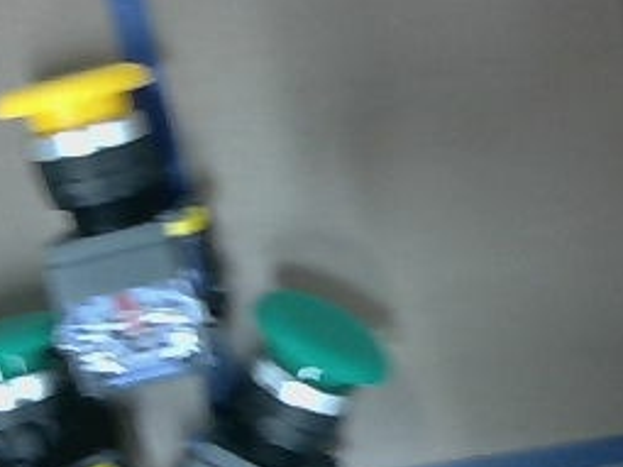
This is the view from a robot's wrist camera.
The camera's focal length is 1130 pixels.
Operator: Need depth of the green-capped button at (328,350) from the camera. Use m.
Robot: 0.278
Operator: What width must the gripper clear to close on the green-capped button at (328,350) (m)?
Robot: 0.036
